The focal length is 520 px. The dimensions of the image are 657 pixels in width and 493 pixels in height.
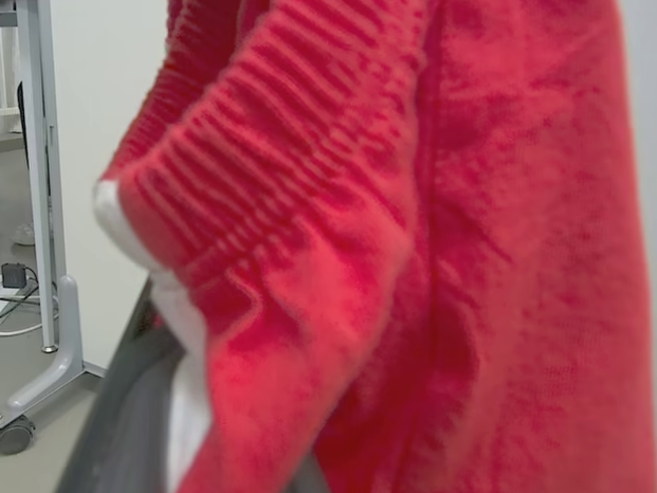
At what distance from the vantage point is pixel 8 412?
74.6 centimetres

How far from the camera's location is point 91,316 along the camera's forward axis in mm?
850

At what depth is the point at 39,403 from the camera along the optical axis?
87.0 centimetres

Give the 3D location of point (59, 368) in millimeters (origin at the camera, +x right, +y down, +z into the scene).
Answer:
(-475, 223, 846)

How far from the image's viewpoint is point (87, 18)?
2.240 feet

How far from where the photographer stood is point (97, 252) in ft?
2.62

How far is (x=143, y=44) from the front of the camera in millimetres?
669

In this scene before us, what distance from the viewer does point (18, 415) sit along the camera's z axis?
74.9 centimetres

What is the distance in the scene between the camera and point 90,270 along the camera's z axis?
0.82 meters

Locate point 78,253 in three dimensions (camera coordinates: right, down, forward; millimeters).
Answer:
(-424, 14, 817)

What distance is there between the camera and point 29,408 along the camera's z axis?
770 millimetres

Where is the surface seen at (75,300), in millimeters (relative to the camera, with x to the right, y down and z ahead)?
(-446, 100, 849)
